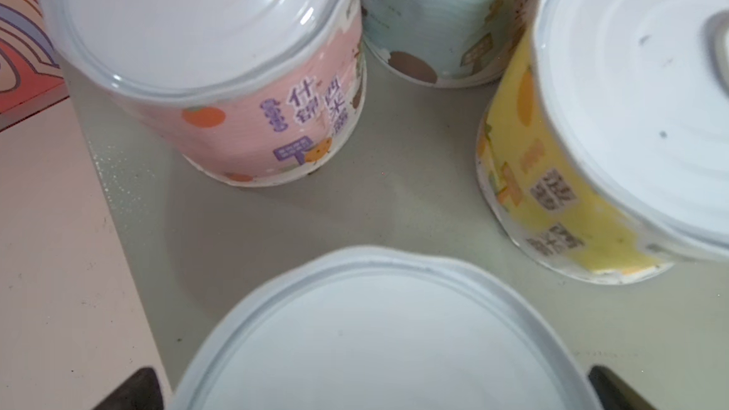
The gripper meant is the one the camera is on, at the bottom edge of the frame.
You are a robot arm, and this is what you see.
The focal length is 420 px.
(1) How far should the end effector advance along its axis to be level with the pale blue can at <466, 1>? Tell me briefly.
Solution: Close to 0.051 m.
(2) on the wrist cam picture how far up or down is the pale blue can at <466, 1> from where the fingers aim
Tell me briefly.
Solution: About 0.072 m up.
(3) Give me the side offset to the pink can at <210, 1>, measured from the fingertips. Tell me briefly.
Solution: Roughly 0.035 m left for the pink can at <210, 1>.
(4) What's the camera depth reading for the pink can at <210, 1>? Tell me briefly.
Solution: Close to 0.097 m.
